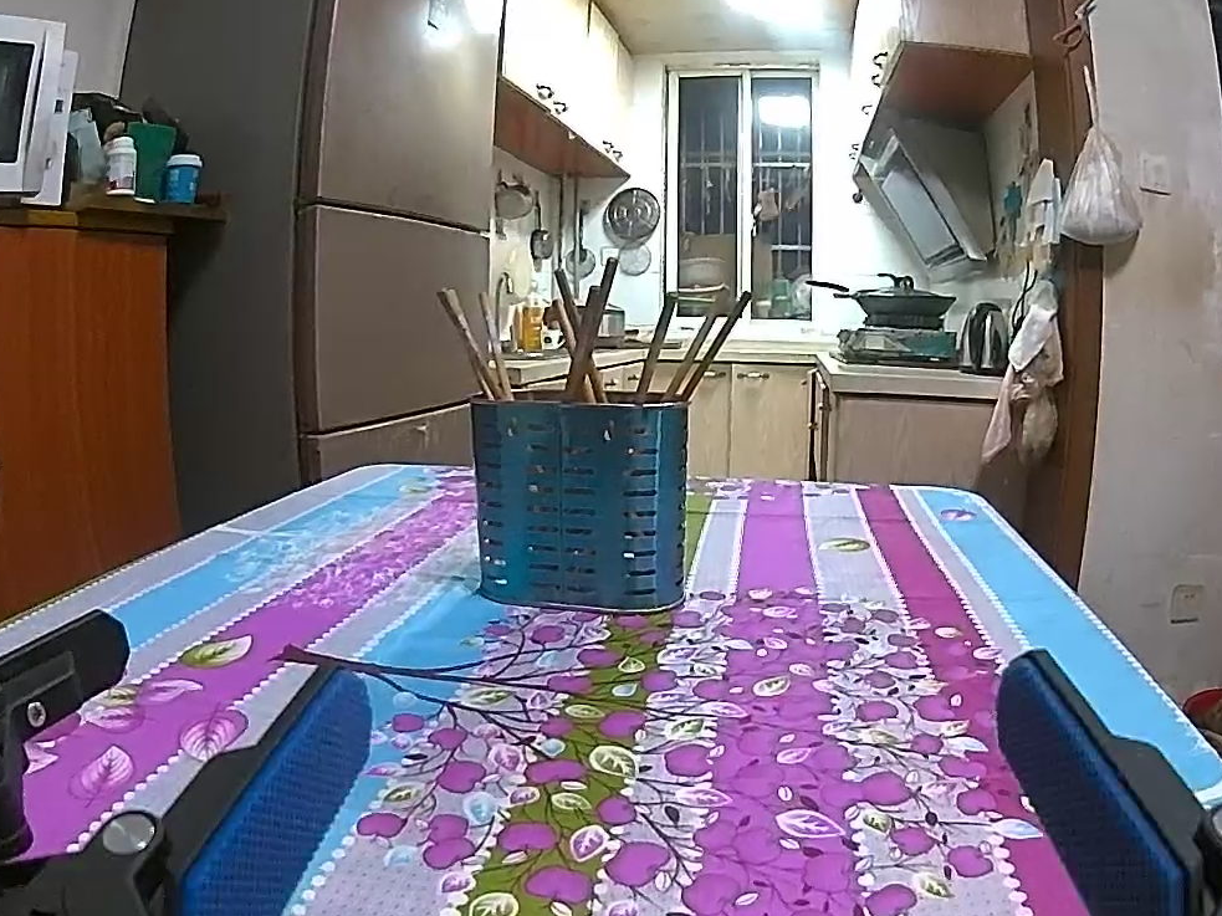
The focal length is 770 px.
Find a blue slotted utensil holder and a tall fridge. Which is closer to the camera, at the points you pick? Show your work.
Blue slotted utensil holder: at (579, 485), depth ≈ 48.8 cm
Tall fridge: at (317, 36), depth ≈ 94.5 cm
Depths: 48.8 < 94.5
Closer to the camera: blue slotted utensil holder
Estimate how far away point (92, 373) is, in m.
0.836
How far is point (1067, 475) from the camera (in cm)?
154.3
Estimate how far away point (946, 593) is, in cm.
53.8
